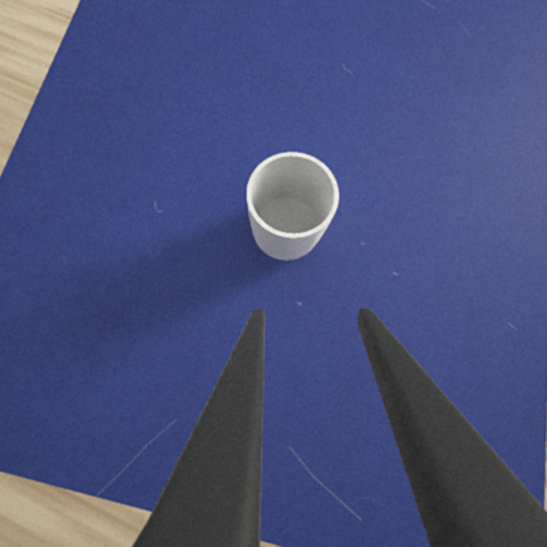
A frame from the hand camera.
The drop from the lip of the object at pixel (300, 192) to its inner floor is 4.3 cm.
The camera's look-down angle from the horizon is 79°.
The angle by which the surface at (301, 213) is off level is 0°.
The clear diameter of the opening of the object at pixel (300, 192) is 3.5 cm.
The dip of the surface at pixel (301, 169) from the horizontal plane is 89°.
